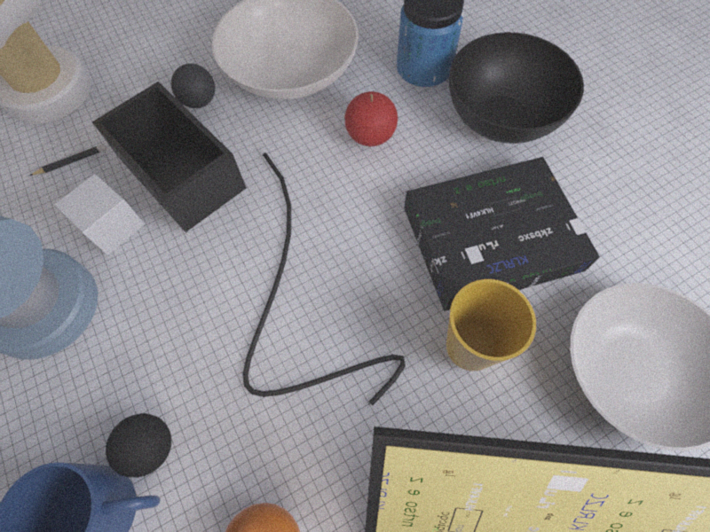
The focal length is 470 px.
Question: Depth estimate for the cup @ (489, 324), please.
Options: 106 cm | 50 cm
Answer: 50 cm

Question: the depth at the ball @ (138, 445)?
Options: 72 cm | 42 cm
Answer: 42 cm

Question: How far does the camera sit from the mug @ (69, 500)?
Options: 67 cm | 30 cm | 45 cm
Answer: 45 cm

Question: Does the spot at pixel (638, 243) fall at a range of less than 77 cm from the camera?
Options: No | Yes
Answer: Yes

